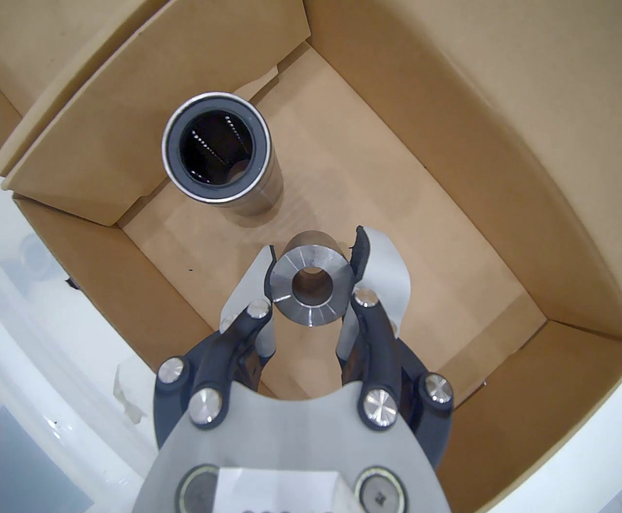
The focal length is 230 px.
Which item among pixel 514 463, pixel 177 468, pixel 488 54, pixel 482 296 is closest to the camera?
pixel 177 468

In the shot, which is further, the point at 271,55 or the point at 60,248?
the point at 271,55

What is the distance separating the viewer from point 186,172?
0.105m

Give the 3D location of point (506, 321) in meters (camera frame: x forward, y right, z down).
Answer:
(0.166, 0.153, 0.058)

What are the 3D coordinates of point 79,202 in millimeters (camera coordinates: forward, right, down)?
(141, -144, -27)

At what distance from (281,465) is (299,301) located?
62mm

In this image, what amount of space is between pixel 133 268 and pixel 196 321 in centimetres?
5.7

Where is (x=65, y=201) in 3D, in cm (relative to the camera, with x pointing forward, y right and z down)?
(13.5, -14.8, -2.6)

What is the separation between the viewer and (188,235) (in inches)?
6.85

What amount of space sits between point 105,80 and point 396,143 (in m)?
0.173

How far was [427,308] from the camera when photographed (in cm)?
16.8

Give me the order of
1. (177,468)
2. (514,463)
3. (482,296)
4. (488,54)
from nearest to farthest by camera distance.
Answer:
(177,468) → (488,54) → (514,463) → (482,296)

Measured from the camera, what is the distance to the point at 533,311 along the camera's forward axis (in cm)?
16.4

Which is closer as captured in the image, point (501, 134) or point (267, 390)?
point (501, 134)

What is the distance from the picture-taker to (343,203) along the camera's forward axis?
16.7cm

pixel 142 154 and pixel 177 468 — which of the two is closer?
pixel 177 468

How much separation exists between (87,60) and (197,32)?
5.7 centimetres

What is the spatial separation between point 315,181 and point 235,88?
0.266 ft

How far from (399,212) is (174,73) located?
0.163 meters

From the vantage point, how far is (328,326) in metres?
0.173

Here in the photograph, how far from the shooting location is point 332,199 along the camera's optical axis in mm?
167

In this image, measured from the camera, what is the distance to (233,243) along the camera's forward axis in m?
0.173

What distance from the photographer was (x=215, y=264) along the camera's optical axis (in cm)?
17.5
